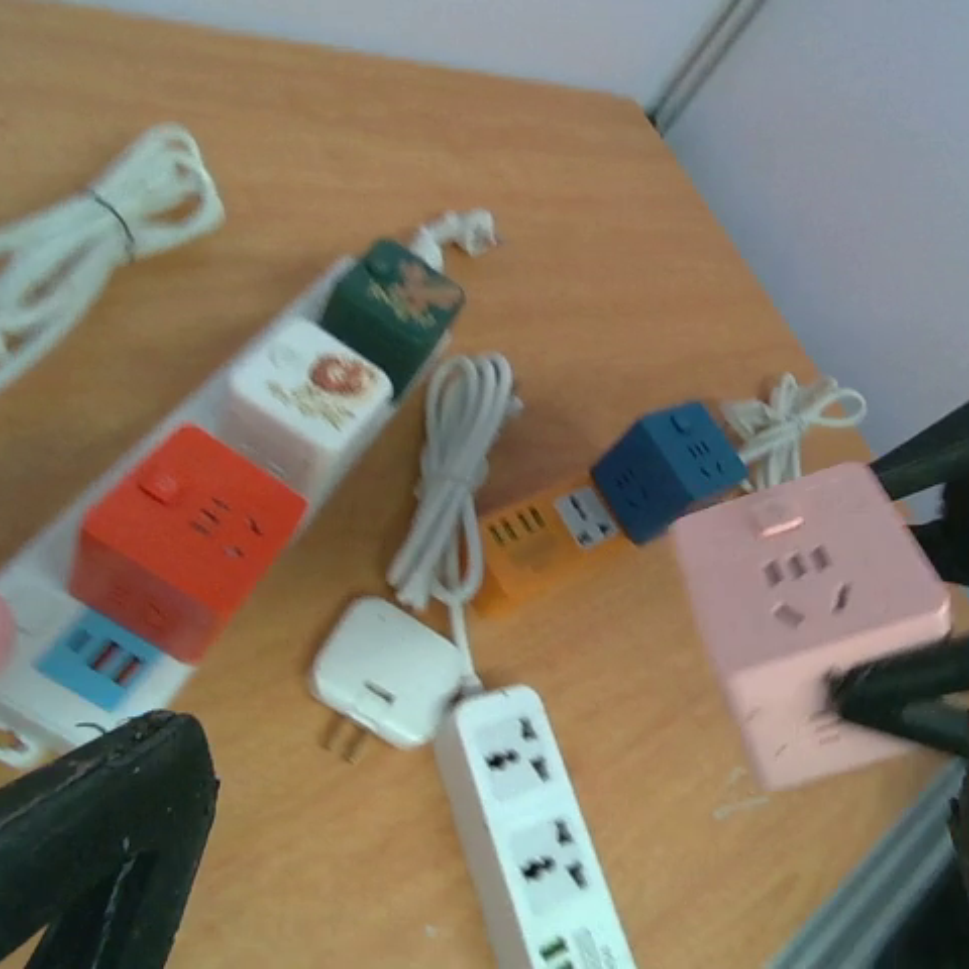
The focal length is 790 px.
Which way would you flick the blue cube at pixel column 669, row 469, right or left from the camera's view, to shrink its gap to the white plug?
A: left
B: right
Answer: A
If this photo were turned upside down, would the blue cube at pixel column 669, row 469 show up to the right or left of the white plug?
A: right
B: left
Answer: B
